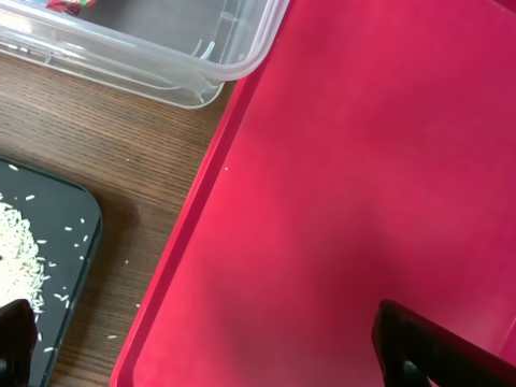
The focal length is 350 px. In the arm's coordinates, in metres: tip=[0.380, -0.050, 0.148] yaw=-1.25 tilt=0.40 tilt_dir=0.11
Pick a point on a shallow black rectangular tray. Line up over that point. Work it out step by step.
Shallow black rectangular tray: pixel (63, 204)
Spot straight below the gripper: (186, 229)
Error right in the picture ≈ -0.085 m
Error up in the picture ≈ 0.017 m
Picture right, in the arm's axes = (cos(yaw), sin(yaw)) = (cos(-1.25), sin(-1.25)) = (0.315, -0.949)
Picture up, in the arm's axes = (-sin(yaw), cos(yaw)) = (0.949, 0.315)
Move = error right · picture right + error up · picture up = -0.085 · (0.315, -0.949) + 0.017 · (0.949, 0.315) = (-0.011, 0.086) m
New position = tip + move = (0.380, -0.050) + (-0.011, 0.086) = (0.369, 0.036) m
Length of the move = √((-0.011)² + 0.086²) = 0.087 m
Lined up before the move (within 0.02 m)? 0.087 ≥ 0.02, so no
